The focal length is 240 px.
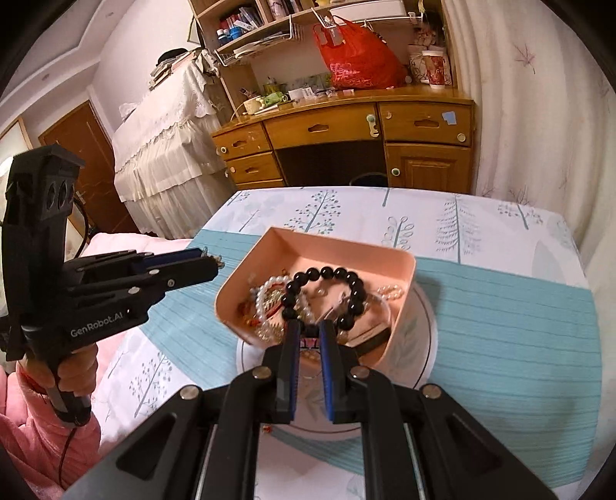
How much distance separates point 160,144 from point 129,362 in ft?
4.537

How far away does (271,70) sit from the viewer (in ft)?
3.475

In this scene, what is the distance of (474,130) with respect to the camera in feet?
1.810

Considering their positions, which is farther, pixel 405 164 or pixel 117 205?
pixel 117 205

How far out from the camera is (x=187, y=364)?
0.783ft

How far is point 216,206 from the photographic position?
1272 mm

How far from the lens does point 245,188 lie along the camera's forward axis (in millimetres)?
1220

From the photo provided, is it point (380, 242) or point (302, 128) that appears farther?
point (302, 128)

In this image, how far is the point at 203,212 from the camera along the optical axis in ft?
4.413

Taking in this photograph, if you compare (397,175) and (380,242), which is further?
(397,175)

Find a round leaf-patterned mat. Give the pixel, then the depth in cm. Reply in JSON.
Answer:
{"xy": [424, 327], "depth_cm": 19.5}

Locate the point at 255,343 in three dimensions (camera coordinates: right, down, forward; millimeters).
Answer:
(-51, 74, 212)

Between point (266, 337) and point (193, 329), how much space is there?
13.2cm

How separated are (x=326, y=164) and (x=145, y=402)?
1377 millimetres

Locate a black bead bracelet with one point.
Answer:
[327, 272]

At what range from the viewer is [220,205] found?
1.283m

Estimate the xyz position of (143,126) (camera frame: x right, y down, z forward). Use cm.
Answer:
(-118.2, -99.2, 115.1)

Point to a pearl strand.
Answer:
(260, 306)

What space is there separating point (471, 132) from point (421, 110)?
7.49 inches

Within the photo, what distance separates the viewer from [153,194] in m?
1.367
